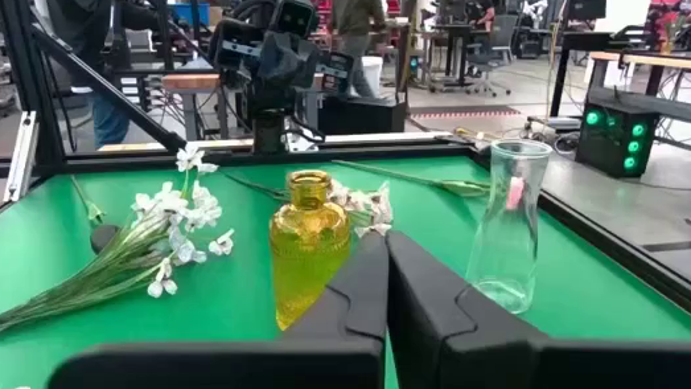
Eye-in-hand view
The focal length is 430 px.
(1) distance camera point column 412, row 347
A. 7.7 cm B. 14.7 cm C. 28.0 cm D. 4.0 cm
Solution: A
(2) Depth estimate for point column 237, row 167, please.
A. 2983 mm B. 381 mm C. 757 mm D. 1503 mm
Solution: C
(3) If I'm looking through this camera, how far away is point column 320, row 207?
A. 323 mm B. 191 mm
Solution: A
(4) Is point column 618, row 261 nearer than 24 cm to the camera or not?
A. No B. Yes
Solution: A
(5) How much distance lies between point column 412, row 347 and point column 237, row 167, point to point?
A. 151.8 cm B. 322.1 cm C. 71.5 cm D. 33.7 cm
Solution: C
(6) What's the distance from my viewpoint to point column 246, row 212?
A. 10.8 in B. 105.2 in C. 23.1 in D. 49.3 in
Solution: C
